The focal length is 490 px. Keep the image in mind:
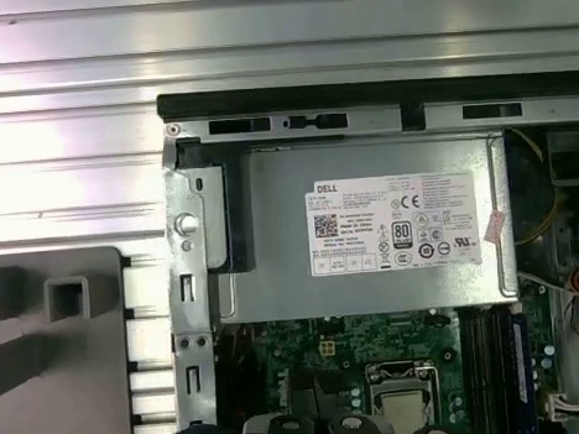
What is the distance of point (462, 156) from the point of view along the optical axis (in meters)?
0.225

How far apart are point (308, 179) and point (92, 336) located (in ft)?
0.775

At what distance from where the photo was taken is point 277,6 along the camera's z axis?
1.258 ft

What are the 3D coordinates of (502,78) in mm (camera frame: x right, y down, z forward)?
(93, -61, 213)

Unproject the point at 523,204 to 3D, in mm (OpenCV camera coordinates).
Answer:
(179, -10, 374)

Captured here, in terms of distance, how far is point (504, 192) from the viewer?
0.226m

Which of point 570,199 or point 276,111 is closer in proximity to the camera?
point 276,111

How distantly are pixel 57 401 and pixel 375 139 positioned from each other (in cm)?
30.6

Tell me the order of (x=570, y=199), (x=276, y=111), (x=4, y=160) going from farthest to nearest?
1. (x=4, y=160)
2. (x=570, y=199)
3. (x=276, y=111)

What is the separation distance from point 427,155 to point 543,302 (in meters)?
0.214

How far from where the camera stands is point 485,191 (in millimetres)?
225

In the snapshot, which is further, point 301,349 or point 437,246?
point 301,349

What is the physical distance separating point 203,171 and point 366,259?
8.2 cm

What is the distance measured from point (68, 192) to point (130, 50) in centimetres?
12.1

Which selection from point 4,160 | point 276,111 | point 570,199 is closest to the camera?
point 276,111

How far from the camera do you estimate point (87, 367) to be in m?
0.363

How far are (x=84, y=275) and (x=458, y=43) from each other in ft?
1.087

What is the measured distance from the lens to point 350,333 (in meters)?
0.363

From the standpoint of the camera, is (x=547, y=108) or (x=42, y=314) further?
(x=42, y=314)

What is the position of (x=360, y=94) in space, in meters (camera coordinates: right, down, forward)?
(0.031, -0.053, 0.212)

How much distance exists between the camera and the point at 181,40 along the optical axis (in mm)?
380

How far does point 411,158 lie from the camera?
0.735 feet

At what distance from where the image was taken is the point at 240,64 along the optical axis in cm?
38.1
